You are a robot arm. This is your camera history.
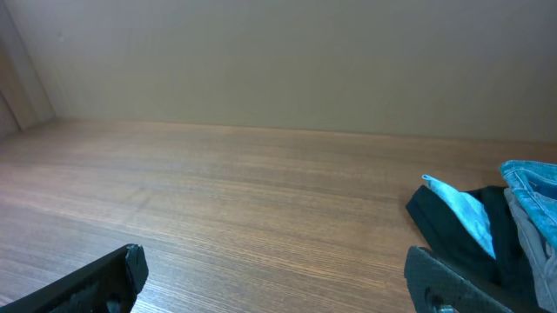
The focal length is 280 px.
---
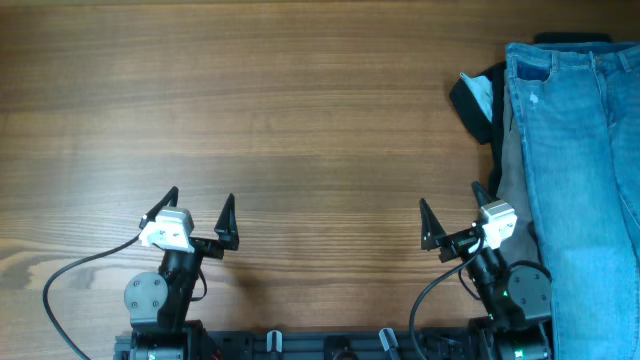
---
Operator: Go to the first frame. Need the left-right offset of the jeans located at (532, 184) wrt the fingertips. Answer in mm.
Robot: 320 mm to the right, approximately.
